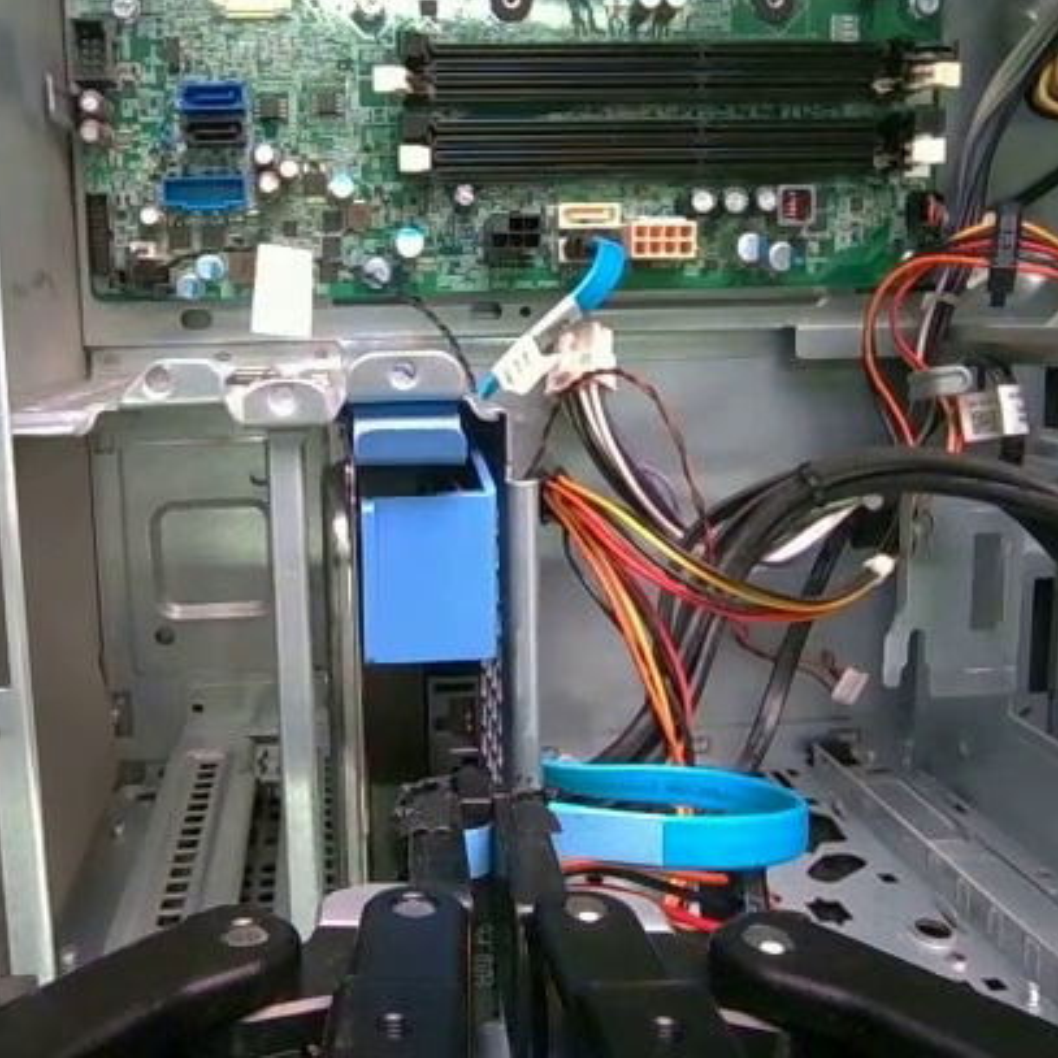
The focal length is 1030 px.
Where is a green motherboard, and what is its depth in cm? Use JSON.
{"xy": [438, 50], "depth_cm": 28.1}
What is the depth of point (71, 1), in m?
0.279
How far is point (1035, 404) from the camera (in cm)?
26.3
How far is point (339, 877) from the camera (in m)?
0.172
